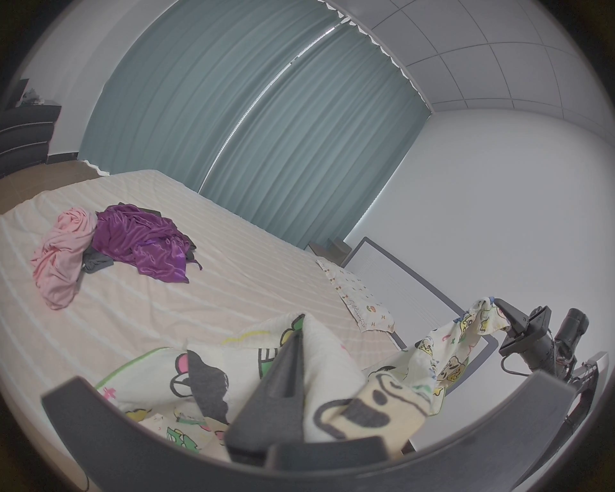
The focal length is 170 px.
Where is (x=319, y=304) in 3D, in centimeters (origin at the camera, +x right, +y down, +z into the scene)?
(7.1, 30.8, 84.0)

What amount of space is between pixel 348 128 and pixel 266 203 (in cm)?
113.3

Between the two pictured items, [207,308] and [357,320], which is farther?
[357,320]

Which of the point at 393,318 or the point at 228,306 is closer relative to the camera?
the point at 228,306

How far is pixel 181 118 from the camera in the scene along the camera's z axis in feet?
3.304

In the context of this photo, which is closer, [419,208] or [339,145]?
[419,208]

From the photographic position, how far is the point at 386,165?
5.742 ft

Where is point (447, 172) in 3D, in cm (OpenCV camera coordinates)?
(132.7, -68.6, 117.6)

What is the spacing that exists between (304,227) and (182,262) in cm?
144.7

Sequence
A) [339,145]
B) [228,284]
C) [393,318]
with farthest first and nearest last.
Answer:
[339,145]
[393,318]
[228,284]

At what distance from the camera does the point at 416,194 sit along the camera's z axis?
1410 mm

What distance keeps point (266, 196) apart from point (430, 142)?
6.509ft

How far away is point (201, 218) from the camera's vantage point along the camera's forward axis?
83.4cm

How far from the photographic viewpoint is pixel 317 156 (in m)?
1.512

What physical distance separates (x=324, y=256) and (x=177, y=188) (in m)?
1.491

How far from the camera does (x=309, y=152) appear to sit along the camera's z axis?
1.477m

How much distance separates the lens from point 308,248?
6.471 ft

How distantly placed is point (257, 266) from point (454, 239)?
1.350 m

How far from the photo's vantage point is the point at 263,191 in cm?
151.8

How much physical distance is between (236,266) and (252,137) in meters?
1.233

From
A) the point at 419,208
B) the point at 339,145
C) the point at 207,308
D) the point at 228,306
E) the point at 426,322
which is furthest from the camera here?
the point at 339,145

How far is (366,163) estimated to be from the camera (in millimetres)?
1679

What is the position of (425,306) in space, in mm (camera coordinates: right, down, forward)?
(814, 416, 940)
